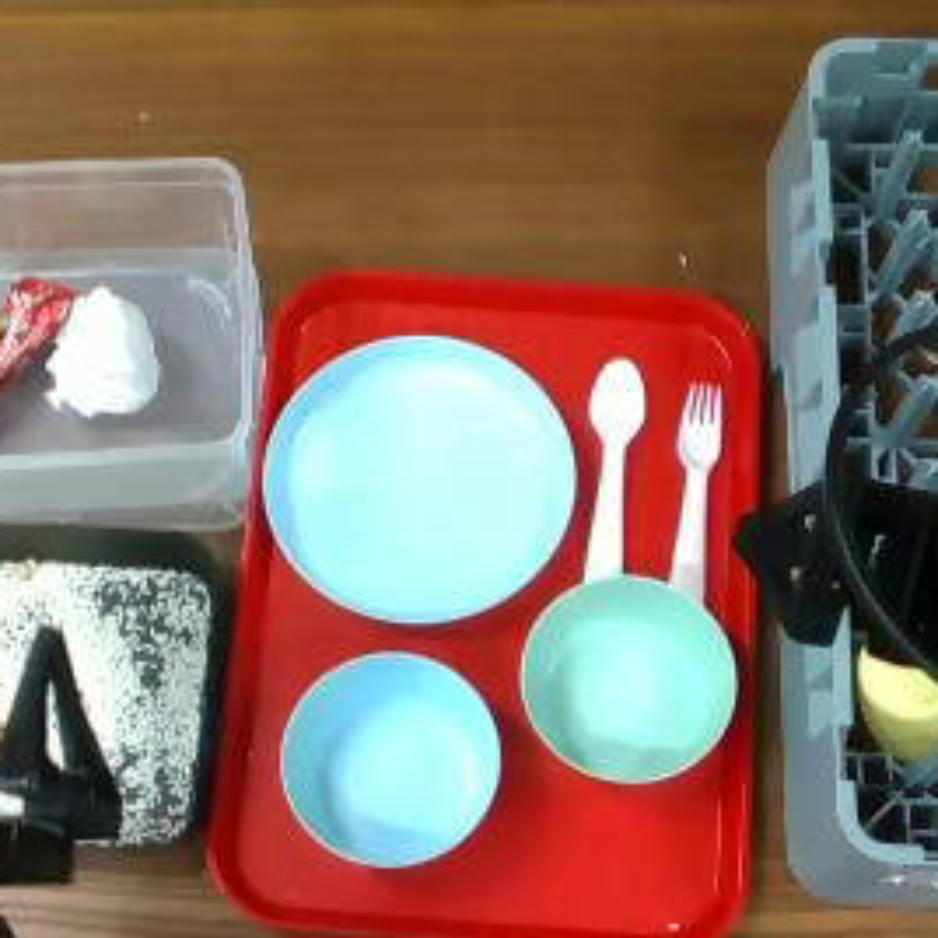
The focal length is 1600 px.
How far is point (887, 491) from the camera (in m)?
0.606
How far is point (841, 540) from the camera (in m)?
0.599
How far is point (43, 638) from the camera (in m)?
0.648
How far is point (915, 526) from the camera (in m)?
0.595
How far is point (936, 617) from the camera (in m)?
0.608
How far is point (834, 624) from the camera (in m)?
0.618
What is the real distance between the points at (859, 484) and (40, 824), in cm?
35.1
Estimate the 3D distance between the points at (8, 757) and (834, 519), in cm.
32.7
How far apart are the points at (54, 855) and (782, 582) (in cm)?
31.2
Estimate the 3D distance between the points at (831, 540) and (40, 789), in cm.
31.3
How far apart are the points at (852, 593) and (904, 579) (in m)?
0.021
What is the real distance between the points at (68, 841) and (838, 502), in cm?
33.8
